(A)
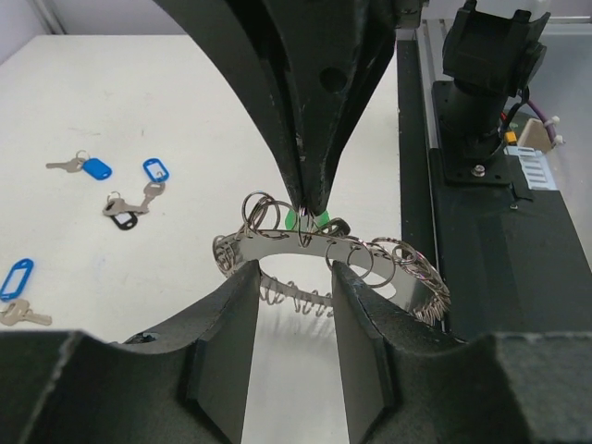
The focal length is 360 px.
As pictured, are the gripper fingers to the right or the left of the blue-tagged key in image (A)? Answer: right
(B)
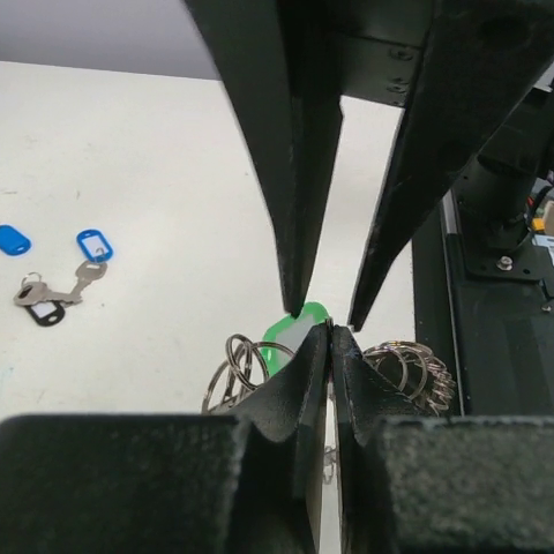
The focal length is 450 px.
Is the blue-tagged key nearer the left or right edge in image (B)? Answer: left
